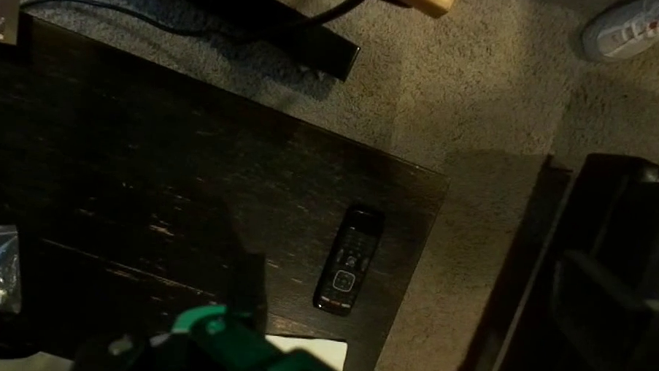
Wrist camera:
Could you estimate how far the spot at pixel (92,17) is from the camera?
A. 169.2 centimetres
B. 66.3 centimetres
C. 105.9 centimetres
C
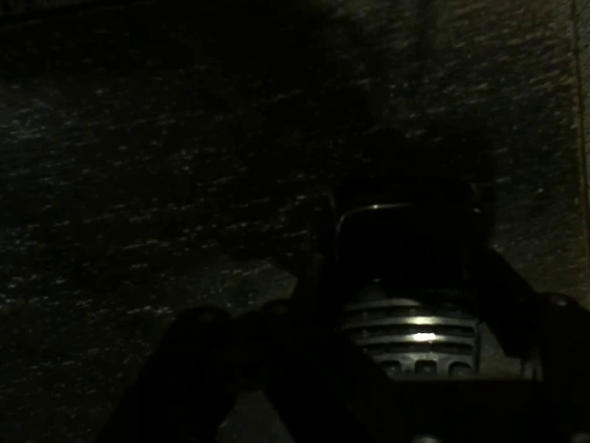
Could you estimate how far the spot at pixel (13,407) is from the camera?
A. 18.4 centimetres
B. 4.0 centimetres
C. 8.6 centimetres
A
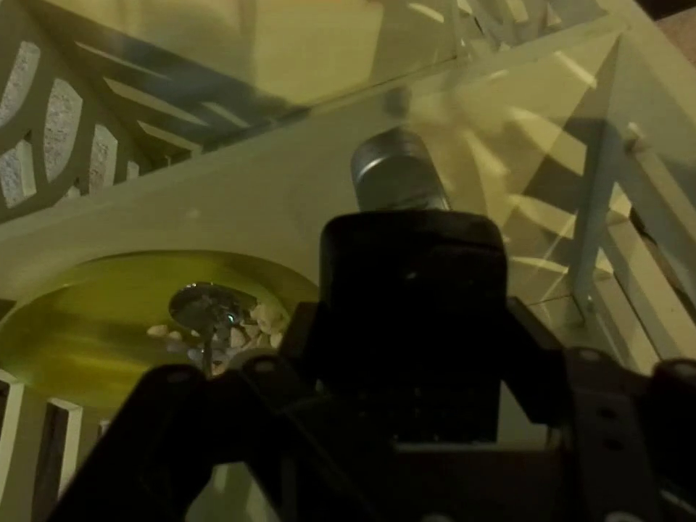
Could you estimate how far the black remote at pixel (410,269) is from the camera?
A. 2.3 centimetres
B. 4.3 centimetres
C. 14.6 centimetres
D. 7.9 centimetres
C
